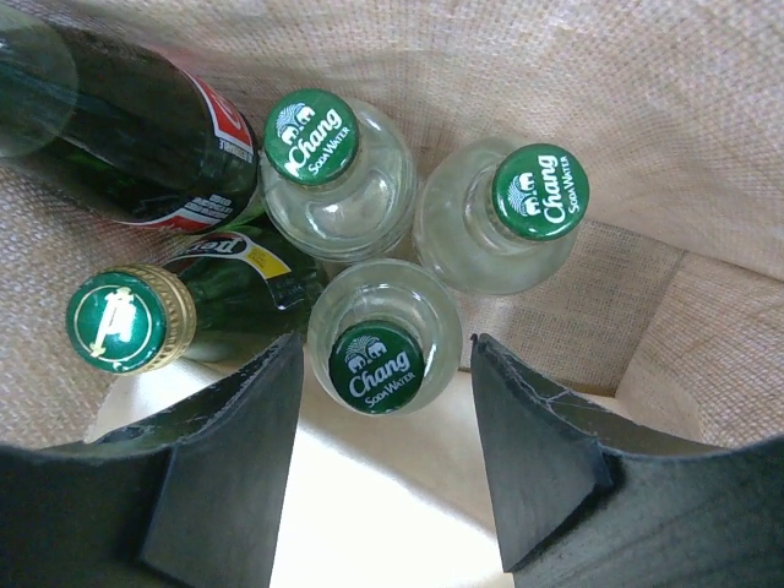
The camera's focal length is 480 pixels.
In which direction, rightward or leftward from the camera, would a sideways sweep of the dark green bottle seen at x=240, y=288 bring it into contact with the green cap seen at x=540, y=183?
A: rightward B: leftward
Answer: A
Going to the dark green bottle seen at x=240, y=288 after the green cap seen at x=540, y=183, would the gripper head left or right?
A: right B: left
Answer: B
